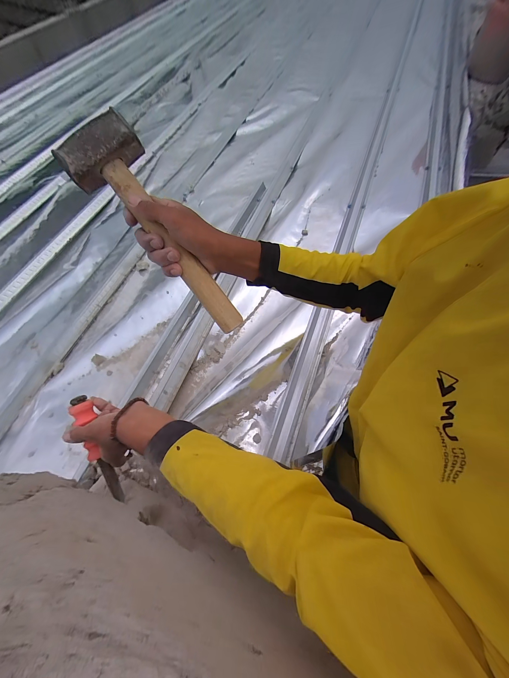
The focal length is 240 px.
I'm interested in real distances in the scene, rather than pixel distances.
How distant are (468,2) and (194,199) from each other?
2.138 m

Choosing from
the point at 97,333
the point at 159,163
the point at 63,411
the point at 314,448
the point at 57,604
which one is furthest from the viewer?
the point at 159,163

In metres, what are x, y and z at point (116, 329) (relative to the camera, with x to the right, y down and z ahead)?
(-0.417, -0.028, 0.726)

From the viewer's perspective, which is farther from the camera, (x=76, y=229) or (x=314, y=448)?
(x=76, y=229)

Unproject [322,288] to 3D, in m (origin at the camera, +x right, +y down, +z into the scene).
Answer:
(0.102, -0.077, 0.363)

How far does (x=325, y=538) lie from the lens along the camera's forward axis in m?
0.212

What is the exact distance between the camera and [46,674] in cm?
13.5

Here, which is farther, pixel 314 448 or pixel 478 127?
pixel 478 127

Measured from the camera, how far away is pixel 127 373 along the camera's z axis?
0.654 metres

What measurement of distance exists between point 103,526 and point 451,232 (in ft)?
1.642

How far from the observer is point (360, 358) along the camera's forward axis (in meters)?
0.558

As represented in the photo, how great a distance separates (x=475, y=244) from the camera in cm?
22.5

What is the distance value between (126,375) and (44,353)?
1.032 ft

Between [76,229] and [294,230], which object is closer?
[294,230]

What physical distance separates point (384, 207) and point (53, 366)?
112.6cm

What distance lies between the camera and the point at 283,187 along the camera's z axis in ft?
3.089

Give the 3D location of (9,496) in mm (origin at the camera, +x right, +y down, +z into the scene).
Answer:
(-266, 171, 260)

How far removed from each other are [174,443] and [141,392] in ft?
1.173

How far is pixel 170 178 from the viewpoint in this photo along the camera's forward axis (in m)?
1.100

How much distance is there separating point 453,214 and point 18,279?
49.42 inches

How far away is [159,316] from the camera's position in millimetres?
737

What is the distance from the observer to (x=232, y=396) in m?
0.587

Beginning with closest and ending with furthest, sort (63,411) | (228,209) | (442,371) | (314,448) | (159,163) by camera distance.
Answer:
(442,371) → (314,448) → (63,411) → (228,209) → (159,163)
